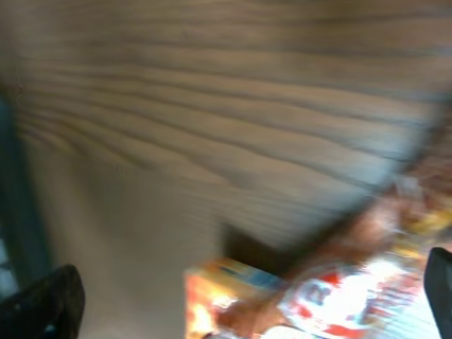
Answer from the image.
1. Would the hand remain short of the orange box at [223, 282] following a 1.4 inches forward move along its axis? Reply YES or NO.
YES
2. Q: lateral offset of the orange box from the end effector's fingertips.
Maybe 0.5 inches to the left.
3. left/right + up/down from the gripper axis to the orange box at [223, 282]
Move the gripper 0.5 inches to the left and 2.3 inches down.
